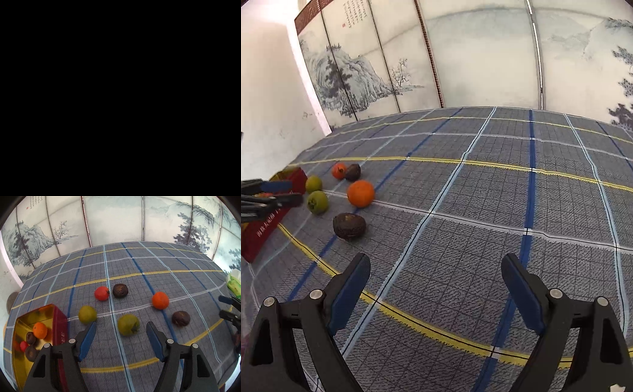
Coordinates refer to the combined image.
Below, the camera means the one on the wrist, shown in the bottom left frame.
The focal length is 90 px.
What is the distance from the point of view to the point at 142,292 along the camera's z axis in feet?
0.723

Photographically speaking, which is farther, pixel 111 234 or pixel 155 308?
pixel 111 234

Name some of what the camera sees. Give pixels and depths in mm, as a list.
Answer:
- orange [160,300]: 169 mm
- red tomato [101,293]: 194 mm
- green fruit [128,326]: 139 mm
- painted folding screen [120,218]: 568 mm

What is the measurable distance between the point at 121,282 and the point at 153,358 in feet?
0.638

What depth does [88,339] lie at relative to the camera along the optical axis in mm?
83

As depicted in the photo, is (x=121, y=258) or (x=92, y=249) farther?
(x=92, y=249)

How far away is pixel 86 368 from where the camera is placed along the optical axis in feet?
0.386

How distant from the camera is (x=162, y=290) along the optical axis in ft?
0.727

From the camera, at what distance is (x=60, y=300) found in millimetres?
220

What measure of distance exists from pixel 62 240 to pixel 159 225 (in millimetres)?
988

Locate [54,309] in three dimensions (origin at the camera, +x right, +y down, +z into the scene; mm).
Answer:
(-125, 21, 143)

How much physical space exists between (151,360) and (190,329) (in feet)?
0.347

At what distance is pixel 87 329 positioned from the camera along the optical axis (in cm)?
9.4

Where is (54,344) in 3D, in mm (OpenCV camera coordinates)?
(-102, 71, 102)

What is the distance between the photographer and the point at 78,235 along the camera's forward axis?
654mm

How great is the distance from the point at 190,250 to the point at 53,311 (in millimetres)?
781

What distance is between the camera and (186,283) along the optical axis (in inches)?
9.21

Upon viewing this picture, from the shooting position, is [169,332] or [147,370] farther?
[169,332]
